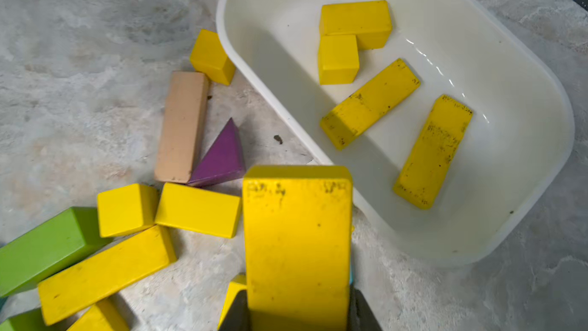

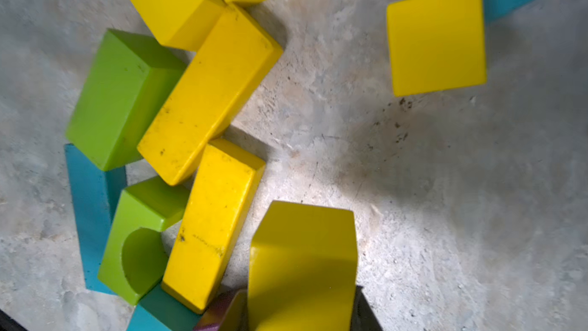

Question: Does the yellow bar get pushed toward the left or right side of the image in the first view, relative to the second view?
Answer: right

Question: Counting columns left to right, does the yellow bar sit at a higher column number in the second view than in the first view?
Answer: no

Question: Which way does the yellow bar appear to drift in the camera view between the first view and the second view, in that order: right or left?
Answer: left

